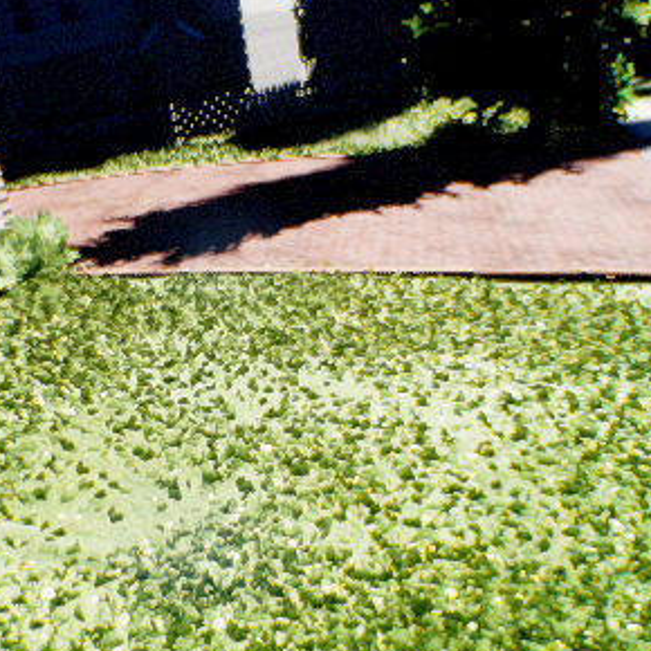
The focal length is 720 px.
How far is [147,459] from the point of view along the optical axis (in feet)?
20.5

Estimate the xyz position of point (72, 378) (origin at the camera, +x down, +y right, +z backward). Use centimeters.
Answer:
(57, -273, -736)

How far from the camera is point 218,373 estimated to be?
807 cm

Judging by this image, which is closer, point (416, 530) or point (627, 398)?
point (416, 530)

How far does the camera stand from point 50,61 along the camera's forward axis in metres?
27.6

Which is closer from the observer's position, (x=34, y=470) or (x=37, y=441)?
(x=34, y=470)

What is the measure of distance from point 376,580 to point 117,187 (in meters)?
16.8

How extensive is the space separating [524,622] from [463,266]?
751cm

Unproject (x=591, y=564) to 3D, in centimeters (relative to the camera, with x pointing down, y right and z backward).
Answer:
(167, 178, -523)

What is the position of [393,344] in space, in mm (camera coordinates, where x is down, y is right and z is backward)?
(254, 731, -8636)

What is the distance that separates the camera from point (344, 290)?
10536 mm

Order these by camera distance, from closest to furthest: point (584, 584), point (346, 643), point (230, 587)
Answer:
point (346, 643) → point (230, 587) → point (584, 584)

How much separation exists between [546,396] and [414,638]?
370cm

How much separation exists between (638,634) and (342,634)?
1.81 m

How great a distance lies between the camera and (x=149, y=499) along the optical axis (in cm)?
572

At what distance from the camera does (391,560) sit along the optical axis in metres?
5.17

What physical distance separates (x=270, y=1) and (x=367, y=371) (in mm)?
26928

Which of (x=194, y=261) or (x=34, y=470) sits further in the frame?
(x=194, y=261)

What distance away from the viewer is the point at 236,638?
4394mm

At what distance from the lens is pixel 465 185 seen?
16687mm

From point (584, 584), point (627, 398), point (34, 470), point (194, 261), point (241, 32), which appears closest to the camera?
point (584, 584)

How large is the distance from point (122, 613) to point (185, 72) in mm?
25108

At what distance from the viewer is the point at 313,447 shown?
6.53m
